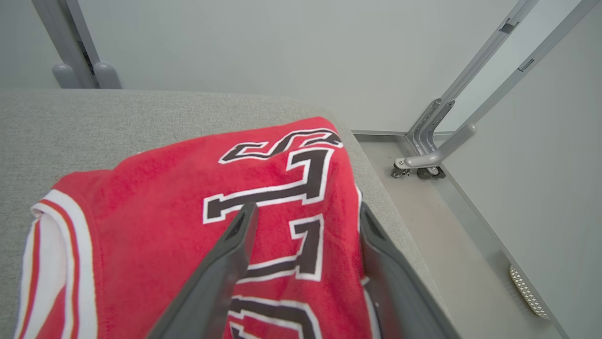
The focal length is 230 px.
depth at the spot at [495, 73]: 62.9cm
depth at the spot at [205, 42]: 48.2cm
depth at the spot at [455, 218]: 78.4cm
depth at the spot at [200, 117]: 27.6cm
